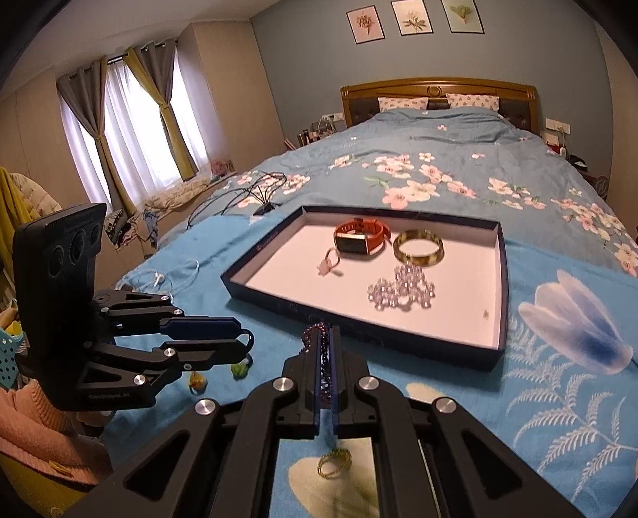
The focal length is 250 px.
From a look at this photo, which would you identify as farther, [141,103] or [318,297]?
[141,103]

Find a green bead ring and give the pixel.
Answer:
(239, 369)

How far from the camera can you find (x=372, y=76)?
1841 millimetres

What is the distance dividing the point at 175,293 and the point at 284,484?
0.32m

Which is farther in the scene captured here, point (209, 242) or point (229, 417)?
point (209, 242)

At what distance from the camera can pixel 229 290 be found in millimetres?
291

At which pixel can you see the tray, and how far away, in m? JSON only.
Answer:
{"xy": [361, 333], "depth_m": 0.196}

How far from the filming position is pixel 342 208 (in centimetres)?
36.6

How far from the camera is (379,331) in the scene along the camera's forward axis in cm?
18.2

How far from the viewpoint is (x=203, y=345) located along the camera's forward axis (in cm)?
13.7

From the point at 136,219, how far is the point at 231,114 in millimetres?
1435

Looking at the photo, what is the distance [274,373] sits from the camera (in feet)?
0.65

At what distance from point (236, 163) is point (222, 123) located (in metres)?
0.48

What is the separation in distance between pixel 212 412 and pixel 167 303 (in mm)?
147

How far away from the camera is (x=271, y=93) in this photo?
2.49 meters

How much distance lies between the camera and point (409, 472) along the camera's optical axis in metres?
0.04

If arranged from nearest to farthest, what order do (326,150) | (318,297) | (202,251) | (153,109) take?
1. (318,297)
2. (202,251)
3. (326,150)
4. (153,109)

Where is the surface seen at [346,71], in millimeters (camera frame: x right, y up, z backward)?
(257, 1858, -1938)

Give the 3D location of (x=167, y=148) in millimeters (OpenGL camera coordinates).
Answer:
(-1574, 1184, -2070)
